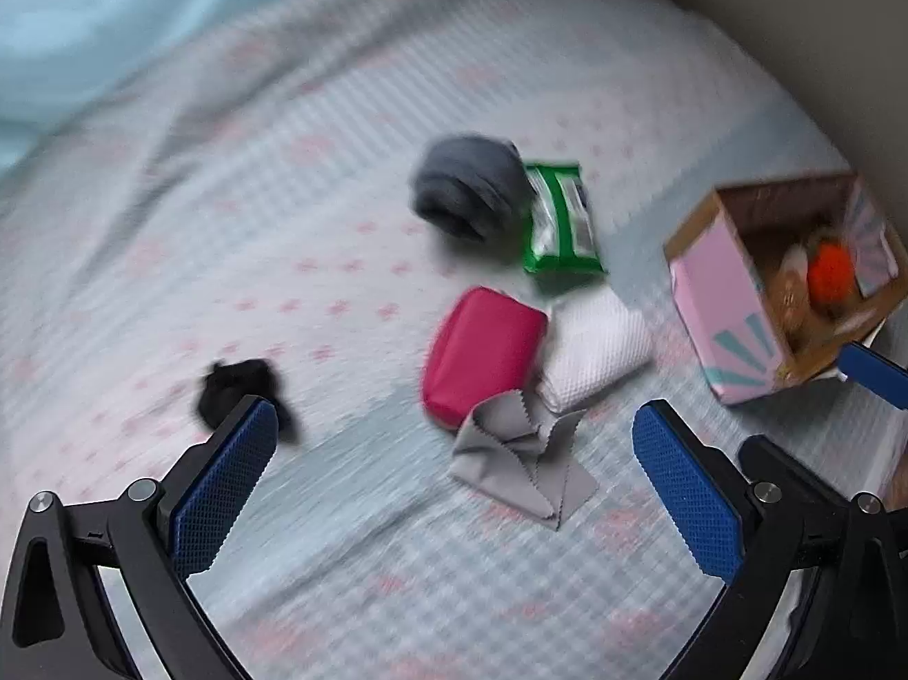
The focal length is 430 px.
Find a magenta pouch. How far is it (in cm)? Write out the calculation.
Location: (480, 351)
Endpoints: (450, 431), (511, 297)
Size in the image = √((511 - 450)² + (431 - 297)²) = 147 px
True size ≈ 10.4 cm
Distance = focal length · true size / size in the image = 430 · 10.4 / 147 = 30.4 cm
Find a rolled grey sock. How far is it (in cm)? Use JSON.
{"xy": [467, 193], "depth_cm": 30.8}
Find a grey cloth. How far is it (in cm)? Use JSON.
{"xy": [522, 458], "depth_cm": 28.9}
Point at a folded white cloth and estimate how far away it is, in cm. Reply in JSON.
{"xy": [598, 348], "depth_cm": 31.6}
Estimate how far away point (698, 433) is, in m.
0.312
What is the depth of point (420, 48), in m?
0.456
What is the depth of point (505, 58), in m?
0.464
